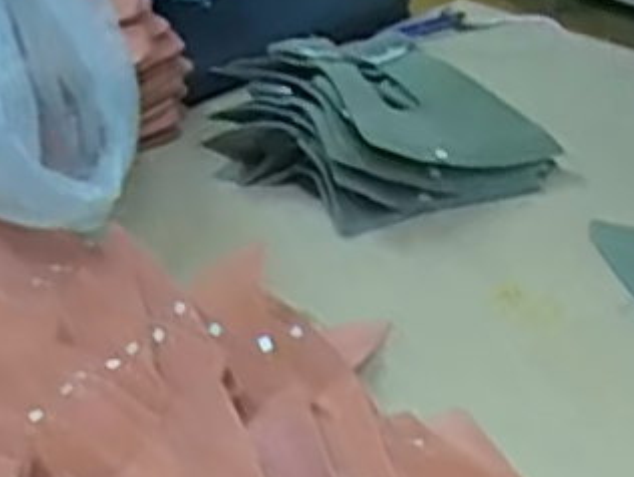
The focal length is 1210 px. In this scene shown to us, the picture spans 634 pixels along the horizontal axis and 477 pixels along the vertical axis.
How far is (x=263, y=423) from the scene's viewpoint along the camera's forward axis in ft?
1.696

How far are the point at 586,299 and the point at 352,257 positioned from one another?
0.158 meters

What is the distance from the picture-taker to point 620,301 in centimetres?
66.6

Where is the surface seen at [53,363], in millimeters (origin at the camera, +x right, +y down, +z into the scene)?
(-126, 60, 588)

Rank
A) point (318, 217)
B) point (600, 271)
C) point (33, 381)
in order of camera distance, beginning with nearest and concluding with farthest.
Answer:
point (33, 381) → point (600, 271) → point (318, 217)

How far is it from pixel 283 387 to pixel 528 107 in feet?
1.225

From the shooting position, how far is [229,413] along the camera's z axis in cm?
52.3

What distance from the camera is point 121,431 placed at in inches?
20.22

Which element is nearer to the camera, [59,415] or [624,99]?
[59,415]

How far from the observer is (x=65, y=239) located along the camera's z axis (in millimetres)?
747

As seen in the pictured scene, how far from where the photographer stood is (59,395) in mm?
564

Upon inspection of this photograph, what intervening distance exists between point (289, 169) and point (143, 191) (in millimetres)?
117

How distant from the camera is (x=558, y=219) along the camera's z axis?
29.27 inches

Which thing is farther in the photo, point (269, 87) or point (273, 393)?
point (269, 87)

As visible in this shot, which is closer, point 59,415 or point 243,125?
point 59,415

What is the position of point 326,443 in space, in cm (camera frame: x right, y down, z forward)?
(0.4, 8.5, 50.0)

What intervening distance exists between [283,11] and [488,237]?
1.714 ft

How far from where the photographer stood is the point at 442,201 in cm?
78.2

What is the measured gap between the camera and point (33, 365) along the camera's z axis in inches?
23.13

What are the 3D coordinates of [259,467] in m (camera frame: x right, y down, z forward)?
(-0.023, 0.092, 0.482)

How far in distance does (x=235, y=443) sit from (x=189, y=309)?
0.119 meters

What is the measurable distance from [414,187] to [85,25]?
0.790ft

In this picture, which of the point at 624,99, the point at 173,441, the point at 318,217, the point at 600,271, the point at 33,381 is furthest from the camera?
the point at 624,99
